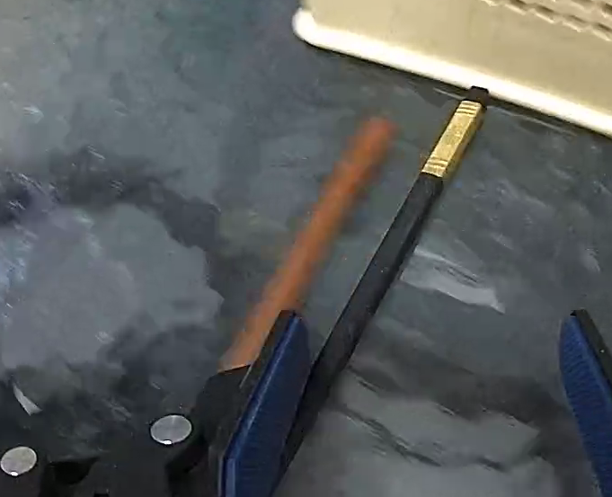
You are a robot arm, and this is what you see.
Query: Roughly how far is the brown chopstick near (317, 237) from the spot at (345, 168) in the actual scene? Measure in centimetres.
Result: 2.5 cm.
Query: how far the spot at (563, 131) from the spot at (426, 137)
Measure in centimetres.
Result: 4.6 cm.
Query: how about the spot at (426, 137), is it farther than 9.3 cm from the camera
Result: Yes.
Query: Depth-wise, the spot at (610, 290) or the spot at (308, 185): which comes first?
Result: The spot at (610, 290).
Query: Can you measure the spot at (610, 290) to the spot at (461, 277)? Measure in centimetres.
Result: 4.2 cm.
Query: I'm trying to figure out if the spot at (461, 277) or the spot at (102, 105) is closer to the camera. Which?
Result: The spot at (461, 277).
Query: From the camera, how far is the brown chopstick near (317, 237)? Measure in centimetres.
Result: 15.6 cm.
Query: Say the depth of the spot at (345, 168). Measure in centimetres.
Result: 16.7 cm.
